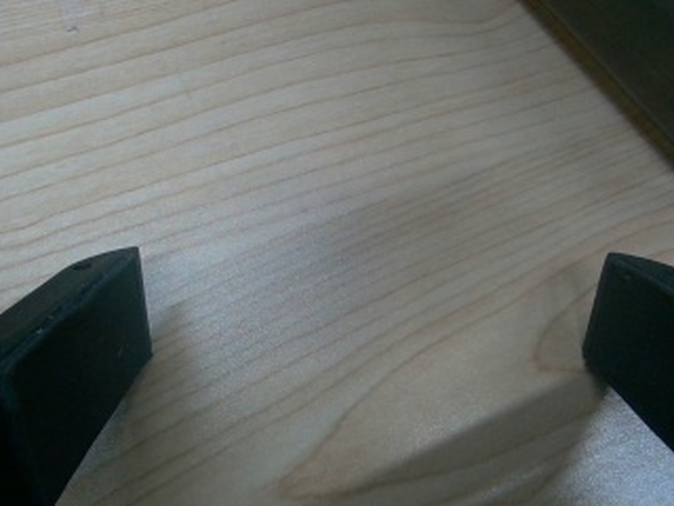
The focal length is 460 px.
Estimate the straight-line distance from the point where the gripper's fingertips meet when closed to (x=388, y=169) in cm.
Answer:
3.0

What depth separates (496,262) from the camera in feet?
0.351

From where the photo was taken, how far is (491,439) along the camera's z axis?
91mm

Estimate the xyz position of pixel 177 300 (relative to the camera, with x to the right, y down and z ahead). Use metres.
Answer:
(-0.036, 0.011, 0.101)

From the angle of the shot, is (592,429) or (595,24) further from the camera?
(595,24)

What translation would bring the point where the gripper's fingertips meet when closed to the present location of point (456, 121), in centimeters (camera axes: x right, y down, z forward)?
(2.6, -4.3, 1.0)

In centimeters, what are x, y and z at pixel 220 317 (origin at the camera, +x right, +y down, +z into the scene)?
(-2.6, 1.4, 10.0)

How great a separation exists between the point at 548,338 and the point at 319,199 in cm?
6.1

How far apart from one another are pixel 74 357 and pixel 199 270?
1.61 inches

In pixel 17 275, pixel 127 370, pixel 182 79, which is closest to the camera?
pixel 127 370

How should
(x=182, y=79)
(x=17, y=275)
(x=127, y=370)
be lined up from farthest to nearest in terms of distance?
(x=182, y=79)
(x=17, y=275)
(x=127, y=370)

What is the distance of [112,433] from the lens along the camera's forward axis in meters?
0.090

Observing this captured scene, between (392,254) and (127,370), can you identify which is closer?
(127,370)

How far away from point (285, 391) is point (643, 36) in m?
0.145

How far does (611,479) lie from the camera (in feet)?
0.291

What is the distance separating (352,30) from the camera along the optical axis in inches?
5.40

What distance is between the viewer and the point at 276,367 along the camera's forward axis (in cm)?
9.6

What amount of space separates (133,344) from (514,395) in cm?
7.6

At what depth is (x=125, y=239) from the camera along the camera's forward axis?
0.107m

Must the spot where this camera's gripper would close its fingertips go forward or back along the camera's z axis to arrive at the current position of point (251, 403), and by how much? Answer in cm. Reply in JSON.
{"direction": "back", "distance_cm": 2.1}

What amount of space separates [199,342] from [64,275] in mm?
32

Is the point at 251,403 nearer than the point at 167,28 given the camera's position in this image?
Yes

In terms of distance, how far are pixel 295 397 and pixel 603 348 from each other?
0.194 feet

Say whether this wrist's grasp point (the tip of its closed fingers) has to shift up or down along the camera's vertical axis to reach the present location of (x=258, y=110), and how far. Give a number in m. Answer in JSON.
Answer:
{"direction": "up", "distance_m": 0.046}

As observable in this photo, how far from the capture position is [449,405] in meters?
0.094

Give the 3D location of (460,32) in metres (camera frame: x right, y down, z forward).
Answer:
(0.037, -0.066, 0.138)

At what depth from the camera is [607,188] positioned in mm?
116
